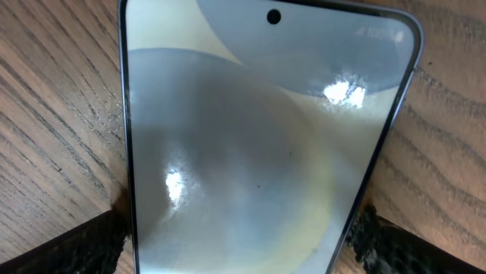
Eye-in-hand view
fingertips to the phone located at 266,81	56 mm
